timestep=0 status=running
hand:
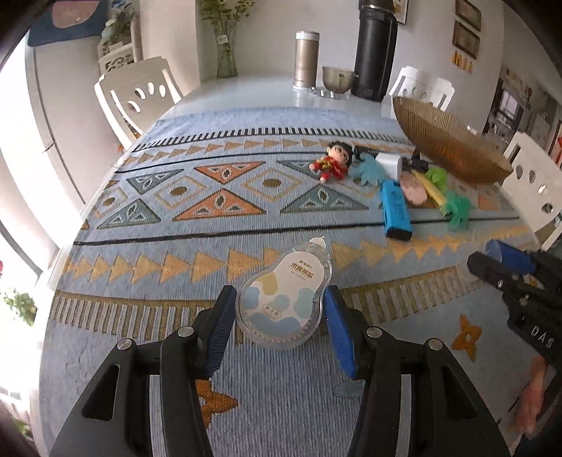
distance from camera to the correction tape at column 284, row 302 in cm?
10.9
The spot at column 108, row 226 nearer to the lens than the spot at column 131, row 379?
no
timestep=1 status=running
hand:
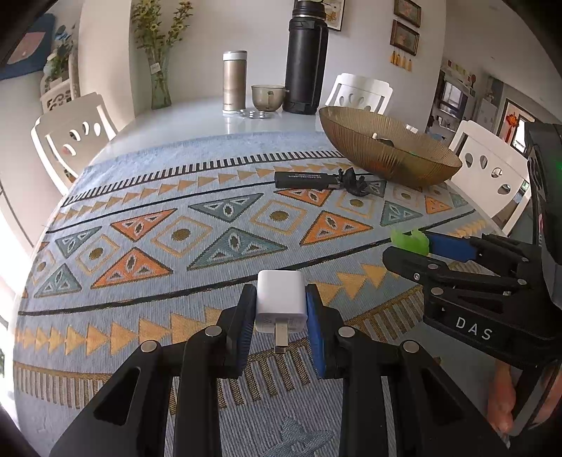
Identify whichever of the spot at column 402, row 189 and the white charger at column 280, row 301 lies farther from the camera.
spot at column 402, row 189
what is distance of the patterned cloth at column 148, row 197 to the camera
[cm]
22.8
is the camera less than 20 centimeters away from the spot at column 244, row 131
no
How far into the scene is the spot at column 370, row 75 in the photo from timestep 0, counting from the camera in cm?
46.4
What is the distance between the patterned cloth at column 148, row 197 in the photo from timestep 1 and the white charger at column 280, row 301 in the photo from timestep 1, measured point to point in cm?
21.8
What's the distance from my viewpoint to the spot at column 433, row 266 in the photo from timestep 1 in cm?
10.1
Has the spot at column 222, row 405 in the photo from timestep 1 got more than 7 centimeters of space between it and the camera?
yes
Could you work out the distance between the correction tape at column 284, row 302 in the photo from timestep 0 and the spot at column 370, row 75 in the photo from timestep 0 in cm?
67.1
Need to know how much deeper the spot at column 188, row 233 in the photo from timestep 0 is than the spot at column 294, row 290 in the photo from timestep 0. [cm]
5.7
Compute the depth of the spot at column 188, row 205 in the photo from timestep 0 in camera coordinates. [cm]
19.2
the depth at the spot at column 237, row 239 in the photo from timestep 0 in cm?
16.8
